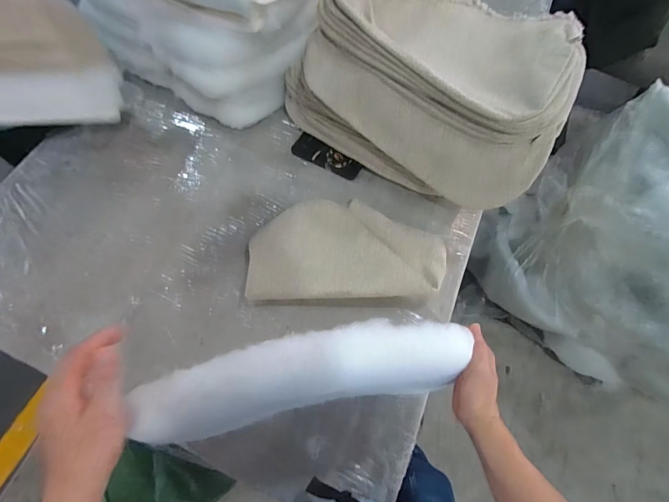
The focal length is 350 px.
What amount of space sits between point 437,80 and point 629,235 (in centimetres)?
82.8

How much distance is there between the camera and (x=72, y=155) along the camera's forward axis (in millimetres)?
821

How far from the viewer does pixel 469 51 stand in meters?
0.626

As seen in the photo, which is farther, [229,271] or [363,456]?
[229,271]

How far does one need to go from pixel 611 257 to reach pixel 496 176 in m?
0.676

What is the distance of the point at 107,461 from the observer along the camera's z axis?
1.082 feet

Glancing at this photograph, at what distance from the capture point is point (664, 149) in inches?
38.33

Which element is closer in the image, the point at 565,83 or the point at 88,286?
the point at 565,83

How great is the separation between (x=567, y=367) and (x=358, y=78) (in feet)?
4.095

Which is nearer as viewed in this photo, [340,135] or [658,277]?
[340,135]

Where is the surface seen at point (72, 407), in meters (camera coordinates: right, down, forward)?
(-0.243, 0.145, 0.327)

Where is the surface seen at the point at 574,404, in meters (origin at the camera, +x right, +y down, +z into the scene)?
(0.852, 0.547, 1.210)

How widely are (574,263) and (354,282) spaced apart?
0.831 meters

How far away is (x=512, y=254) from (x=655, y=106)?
58.2cm

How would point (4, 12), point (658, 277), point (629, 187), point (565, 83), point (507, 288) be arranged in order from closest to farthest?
point (565, 83) → point (4, 12) → point (658, 277) → point (629, 187) → point (507, 288)

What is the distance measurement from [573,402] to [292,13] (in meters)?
1.468

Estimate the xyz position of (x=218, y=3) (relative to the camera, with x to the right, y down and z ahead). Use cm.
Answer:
(-20.2, -43.2, 61.8)

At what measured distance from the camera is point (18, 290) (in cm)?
68.2

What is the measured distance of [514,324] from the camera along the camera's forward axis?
4.377ft

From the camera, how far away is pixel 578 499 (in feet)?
3.648

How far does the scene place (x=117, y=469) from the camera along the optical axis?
66.3cm

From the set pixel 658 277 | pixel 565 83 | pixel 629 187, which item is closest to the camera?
pixel 565 83

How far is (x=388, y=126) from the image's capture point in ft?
2.052
